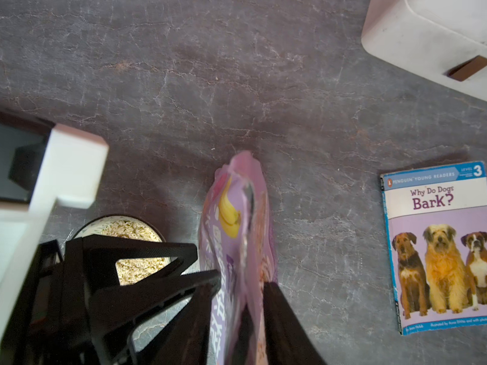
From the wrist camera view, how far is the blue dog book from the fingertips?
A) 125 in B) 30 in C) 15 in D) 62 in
C
